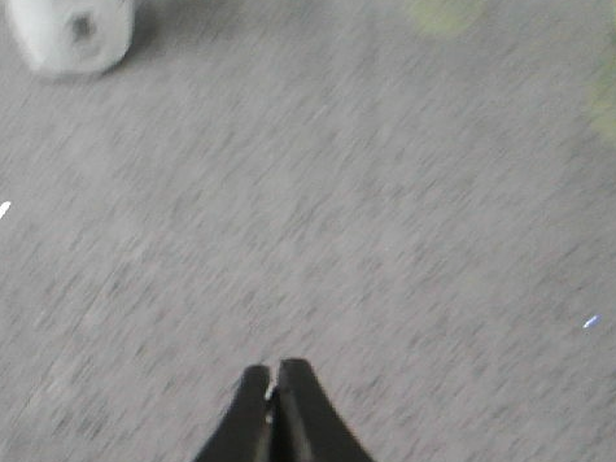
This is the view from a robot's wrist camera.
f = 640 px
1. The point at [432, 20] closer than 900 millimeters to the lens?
yes
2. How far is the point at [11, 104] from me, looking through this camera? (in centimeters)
It's about 40.4 centimeters away.
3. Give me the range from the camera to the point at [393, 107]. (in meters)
Maybe 0.391 meters.
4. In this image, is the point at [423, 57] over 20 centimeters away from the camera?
yes
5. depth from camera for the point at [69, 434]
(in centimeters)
Somewhere near 25.1 centimeters.
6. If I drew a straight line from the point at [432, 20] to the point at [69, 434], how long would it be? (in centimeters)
Estimated: 35.6 centimeters.
